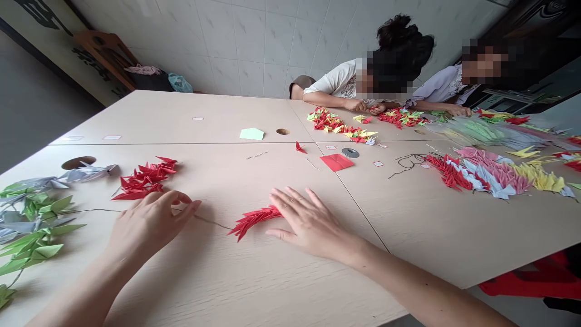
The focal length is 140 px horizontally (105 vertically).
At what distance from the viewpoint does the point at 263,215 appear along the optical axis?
26.9cm

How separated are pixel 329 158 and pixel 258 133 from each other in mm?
270

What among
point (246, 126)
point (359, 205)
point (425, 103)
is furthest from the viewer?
point (425, 103)

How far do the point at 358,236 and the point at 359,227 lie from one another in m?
0.105

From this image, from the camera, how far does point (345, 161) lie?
0.458 meters

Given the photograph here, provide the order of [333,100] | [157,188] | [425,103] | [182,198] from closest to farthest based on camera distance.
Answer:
[182,198]
[157,188]
[333,100]
[425,103]

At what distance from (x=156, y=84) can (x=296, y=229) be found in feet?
5.987

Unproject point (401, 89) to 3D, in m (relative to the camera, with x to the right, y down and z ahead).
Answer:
(0.454, -0.389, 0.560)

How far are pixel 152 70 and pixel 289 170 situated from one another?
5.244 feet

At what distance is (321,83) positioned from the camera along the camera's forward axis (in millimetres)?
760

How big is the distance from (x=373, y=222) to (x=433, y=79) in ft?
4.386

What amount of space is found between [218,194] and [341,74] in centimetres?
93.7

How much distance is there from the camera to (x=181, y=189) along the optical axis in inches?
12.59

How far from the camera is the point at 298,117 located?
0.675 m

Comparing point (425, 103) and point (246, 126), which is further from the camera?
point (425, 103)

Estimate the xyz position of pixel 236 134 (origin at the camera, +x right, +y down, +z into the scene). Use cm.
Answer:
(-16.9, -13.8, 49.6)

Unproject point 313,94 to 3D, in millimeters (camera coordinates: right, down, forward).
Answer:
(155, -521, 812)

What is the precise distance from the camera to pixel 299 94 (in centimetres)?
90.0

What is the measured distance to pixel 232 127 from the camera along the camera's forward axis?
0.519 metres

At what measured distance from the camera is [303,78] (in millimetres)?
851

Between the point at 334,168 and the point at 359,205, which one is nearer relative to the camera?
the point at 359,205

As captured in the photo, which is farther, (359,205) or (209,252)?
(359,205)

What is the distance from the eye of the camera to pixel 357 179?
16.19 inches
